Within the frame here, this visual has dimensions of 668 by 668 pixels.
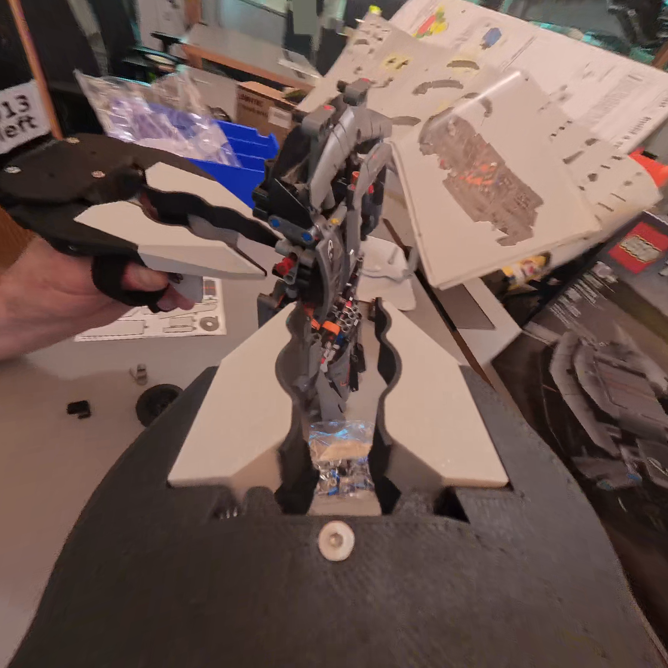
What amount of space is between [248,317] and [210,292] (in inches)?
2.69

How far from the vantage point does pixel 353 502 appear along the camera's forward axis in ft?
0.95

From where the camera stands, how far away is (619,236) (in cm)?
32.4

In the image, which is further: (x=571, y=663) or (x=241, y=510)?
(x=241, y=510)

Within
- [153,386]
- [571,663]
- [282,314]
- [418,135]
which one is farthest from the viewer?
[418,135]

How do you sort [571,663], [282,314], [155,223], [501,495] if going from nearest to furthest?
[571,663]
[501,495]
[282,314]
[155,223]

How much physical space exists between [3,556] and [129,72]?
1.60m

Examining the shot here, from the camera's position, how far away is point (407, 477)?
7.0 centimetres

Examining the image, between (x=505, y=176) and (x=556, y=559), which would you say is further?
(x=505, y=176)

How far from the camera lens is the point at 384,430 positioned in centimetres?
7.3

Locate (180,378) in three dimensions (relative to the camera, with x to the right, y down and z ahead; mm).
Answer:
(-166, 48, 329)

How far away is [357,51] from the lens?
50.2 centimetres

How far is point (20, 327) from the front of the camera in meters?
0.23

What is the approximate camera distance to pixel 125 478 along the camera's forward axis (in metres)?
0.06

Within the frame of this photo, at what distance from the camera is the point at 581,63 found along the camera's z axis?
38.4cm

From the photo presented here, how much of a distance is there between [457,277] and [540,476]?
34.6cm

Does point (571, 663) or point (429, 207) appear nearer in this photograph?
point (571, 663)

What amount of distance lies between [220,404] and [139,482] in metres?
0.02

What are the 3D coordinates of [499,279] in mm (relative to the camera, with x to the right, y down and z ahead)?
(757, -248, 1358)

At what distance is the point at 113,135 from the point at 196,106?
0.515 ft

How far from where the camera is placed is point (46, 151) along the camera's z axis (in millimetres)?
184

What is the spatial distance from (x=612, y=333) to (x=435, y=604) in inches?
16.07

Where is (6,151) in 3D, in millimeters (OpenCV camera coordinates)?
(-182, -102, 171)
